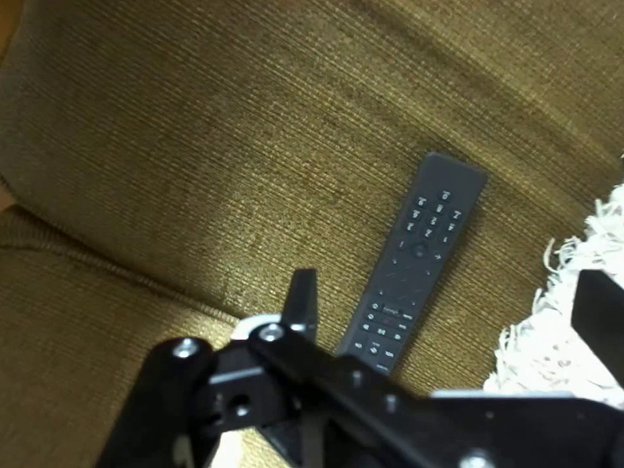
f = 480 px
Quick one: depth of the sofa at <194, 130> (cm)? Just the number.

32.4

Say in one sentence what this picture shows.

A black remote control lies on brown ribbed upholstery, with part of a black gripper in the foreground.

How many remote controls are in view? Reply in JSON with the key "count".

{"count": 1}

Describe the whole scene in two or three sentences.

The camera looks down on brown, ribbed upholstery with a seam running across the left side. A black remote with pale button markings rests on it, partly hidden by the black gripper at the bottom. A shaggy white fabric item lies at the right edge.

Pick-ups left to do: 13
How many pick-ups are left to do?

There are 13 pick-ups left to do.

